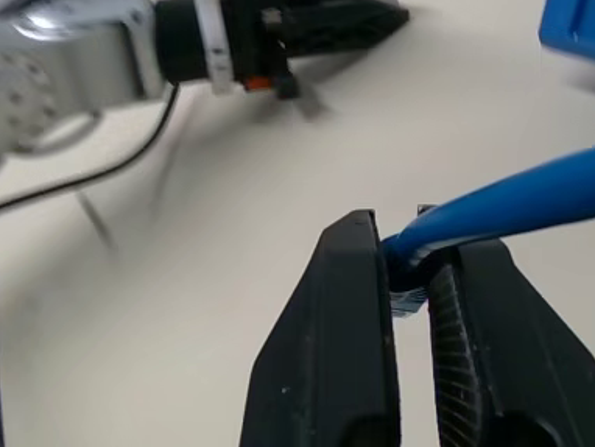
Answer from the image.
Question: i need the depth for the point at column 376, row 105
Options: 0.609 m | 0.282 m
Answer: 0.282 m

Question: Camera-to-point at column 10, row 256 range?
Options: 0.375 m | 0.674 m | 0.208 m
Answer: 0.375 m

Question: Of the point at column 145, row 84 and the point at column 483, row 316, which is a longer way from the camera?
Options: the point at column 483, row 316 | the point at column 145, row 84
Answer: the point at column 145, row 84

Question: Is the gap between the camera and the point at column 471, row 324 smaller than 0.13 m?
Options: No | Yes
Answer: Yes

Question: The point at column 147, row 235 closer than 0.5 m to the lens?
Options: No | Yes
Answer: Yes

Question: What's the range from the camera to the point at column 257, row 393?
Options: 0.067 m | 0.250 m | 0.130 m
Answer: 0.067 m

